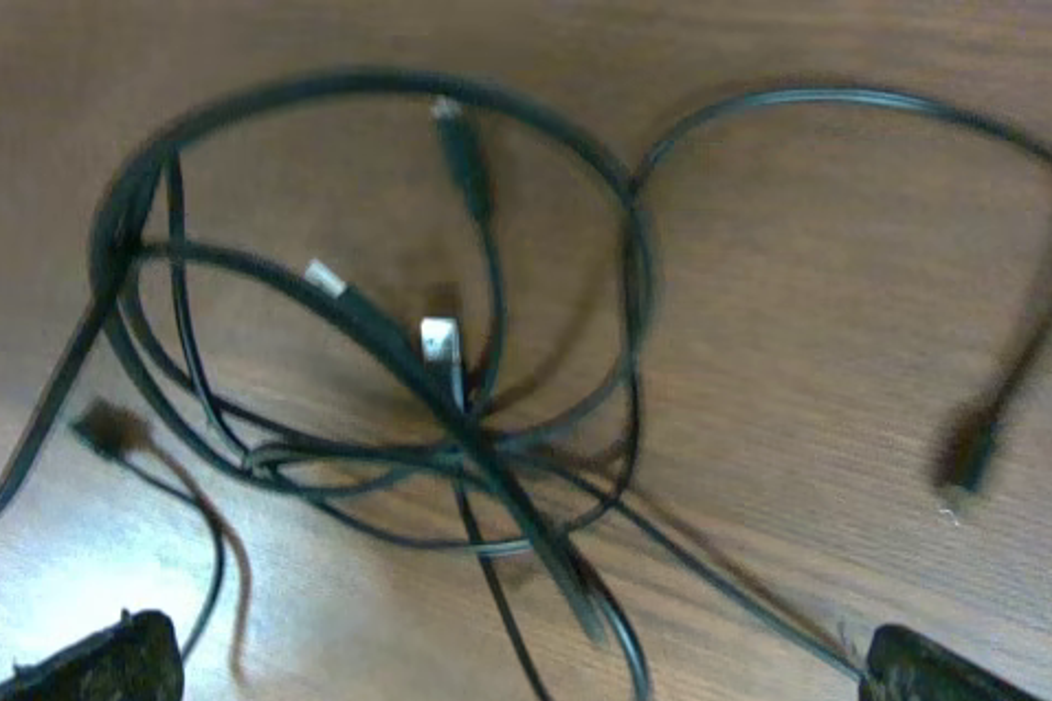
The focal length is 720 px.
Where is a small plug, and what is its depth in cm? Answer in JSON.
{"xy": [969, 442], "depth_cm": 19.1}
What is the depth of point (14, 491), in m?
0.301
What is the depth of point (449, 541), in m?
0.238
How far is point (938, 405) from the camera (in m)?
0.193
